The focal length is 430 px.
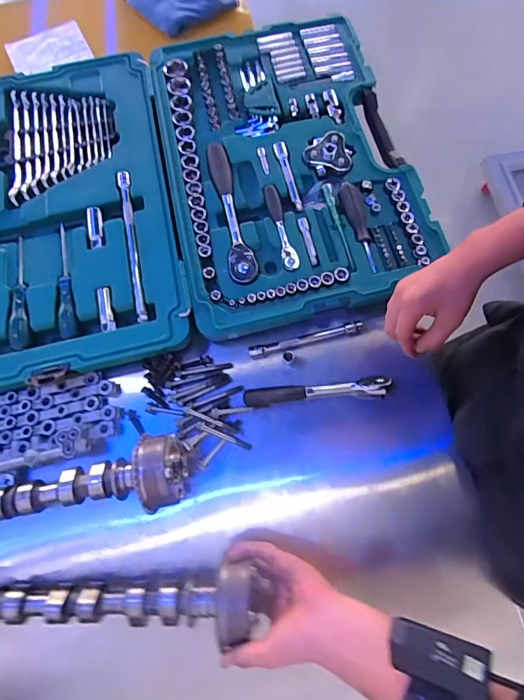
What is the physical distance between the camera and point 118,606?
1.700 ft

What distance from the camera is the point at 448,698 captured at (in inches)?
13.70

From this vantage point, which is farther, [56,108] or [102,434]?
[56,108]

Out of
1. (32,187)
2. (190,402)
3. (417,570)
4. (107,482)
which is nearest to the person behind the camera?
(107,482)

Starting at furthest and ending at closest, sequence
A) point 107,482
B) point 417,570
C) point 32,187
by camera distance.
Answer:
point 417,570
point 32,187
point 107,482

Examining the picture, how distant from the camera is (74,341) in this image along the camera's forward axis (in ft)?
1.925

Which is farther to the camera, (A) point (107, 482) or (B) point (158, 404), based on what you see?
(B) point (158, 404)

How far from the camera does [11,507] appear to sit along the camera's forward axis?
545 mm

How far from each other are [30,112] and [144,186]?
27.3 cm

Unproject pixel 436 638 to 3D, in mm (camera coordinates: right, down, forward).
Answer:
(131, 210, 353)

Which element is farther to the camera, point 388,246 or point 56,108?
point 56,108

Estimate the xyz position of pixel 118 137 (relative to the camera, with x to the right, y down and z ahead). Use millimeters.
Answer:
(-240, -357, 674)

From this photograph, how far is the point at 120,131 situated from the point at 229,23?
15.51 inches

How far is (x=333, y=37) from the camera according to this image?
0.689m

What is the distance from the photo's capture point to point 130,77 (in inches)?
27.23

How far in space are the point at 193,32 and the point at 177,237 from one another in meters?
0.498

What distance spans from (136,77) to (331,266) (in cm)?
48.4

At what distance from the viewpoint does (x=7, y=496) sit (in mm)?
551

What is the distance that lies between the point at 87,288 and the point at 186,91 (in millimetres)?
382

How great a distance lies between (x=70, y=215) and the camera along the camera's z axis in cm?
64.7

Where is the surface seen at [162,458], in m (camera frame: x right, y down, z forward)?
(-0.118, 0.120, 0.530)

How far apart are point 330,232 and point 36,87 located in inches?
22.54

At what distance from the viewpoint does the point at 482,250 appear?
0.418 m
